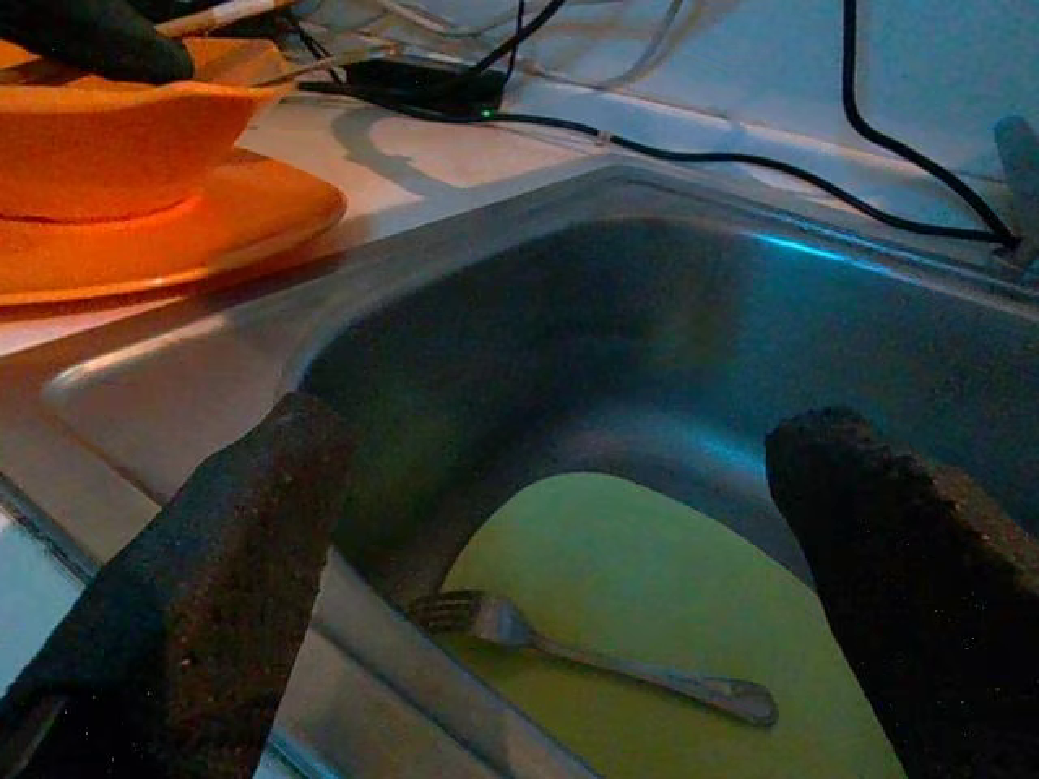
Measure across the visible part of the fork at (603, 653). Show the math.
True size ≈ 17.1 cm
Edge pixels: (421, 600), (775, 703)
Size in the image = √((775 − 421)² + (703 − 600)²) = 369 px
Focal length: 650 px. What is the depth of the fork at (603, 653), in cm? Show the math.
Depth = focal length × true size / size in the image = 650 × 17.1 / 369 = 30.1 cm
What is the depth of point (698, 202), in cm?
42.3
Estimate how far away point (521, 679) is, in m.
0.296
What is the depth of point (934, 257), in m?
0.380
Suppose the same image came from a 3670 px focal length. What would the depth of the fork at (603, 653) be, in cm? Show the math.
Depth = focal length × true size / size in the image = 3670 × 17.1 / 369 = 170.1 cm
